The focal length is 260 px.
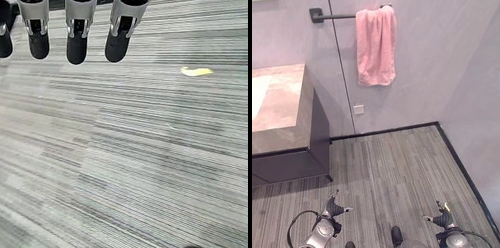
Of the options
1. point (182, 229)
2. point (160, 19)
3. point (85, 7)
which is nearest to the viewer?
point (85, 7)

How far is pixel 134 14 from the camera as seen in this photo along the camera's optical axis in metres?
0.133

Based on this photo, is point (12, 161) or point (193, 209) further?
point (12, 161)

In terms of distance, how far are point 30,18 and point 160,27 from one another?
2.305 ft

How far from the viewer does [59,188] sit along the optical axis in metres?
0.731

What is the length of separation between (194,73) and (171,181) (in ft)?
0.902

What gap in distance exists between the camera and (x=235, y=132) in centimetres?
64.8

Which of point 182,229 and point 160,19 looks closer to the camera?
point 182,229

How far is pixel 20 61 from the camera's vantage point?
0.959 metres

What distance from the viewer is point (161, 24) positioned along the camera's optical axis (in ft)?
2.600

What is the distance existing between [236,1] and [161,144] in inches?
15.94

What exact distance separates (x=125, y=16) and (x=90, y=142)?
0.630 meters

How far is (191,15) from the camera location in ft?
2.527

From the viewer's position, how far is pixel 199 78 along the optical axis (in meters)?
0.711

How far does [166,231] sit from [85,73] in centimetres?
49.6

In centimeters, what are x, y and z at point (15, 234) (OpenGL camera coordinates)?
(-31.7, -32.9, -73.1)

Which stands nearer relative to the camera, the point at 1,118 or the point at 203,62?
the point at 203,62

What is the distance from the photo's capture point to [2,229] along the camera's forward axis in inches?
29.50

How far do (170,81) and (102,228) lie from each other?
0.412m

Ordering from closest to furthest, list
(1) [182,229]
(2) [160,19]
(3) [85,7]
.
(3) [85,7] < (1) [182,229] < (2) [160,19]

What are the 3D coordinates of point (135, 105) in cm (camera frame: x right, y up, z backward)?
(2.9, 5.3, -74.1)

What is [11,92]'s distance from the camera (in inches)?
36.27

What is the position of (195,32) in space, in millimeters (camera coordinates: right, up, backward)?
(181, 242, -751)
